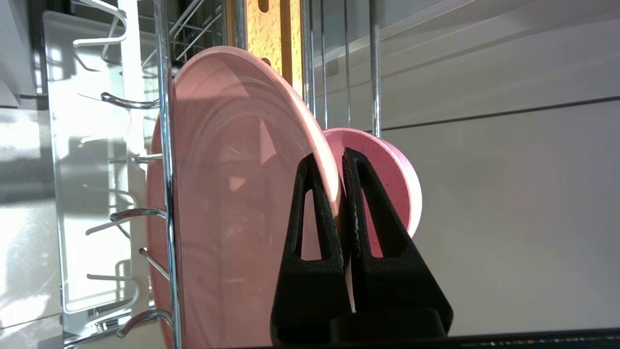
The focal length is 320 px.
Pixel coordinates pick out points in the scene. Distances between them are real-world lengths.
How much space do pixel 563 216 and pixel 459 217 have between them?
9.4cm

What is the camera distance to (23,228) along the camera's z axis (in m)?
0.525

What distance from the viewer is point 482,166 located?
328mm

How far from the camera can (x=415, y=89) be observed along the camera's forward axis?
1.282 ft

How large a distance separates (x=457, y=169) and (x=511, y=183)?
5.7 cm

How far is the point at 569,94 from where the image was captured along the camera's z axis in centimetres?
26.8

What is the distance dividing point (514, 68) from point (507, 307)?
236 mm

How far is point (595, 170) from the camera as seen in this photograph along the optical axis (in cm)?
25.4

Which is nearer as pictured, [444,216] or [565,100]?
[565,100]

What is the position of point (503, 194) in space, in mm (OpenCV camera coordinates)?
(195, 16, 311)

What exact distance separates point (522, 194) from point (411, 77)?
188 millimetres

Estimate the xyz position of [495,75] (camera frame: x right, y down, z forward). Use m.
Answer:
(0.191, -0.105, 0.317)

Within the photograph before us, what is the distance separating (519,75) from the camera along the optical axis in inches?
11.79

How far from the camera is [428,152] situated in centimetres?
37.7

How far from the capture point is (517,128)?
0.301 m

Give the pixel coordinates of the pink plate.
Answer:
(232, 194)

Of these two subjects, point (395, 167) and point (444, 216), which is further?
point (444, 216)
